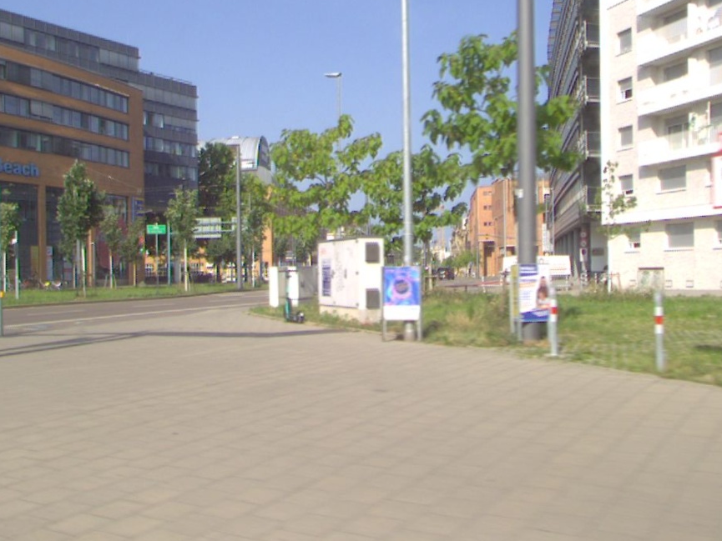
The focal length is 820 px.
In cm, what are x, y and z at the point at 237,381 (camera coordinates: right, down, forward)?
(-144, 124, 948)

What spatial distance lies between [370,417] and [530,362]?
410 cm

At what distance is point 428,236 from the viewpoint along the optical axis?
33.1 m

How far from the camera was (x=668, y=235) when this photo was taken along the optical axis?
4691 centimetres

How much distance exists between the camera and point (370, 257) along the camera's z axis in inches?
696

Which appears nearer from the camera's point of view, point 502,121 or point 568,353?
point 568,353

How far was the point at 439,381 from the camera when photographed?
925 cm

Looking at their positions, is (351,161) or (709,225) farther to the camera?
(709,225)

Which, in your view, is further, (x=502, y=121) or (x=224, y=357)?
(x=502, y=121)

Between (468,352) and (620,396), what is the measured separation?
13.7ft

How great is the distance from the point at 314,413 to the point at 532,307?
6491 mm

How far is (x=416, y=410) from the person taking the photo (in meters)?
7.50

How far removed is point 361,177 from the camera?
84.7 feet

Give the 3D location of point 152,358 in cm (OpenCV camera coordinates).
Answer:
(-314, 128, 1220)

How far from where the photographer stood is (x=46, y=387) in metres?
9.39

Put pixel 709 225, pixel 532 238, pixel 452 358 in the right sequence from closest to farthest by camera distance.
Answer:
pixel 452 358, pixel 532 238, pixel 709 225

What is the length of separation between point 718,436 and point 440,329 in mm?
9765

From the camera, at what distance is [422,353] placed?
11989mm

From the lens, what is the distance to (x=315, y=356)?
12107mm

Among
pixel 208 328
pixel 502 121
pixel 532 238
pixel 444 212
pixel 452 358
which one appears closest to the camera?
pixel 452 358

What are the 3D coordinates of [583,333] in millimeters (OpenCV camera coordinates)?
(4088, 1132, 15254)

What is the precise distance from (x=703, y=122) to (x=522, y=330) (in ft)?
116

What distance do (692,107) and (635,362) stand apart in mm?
38910
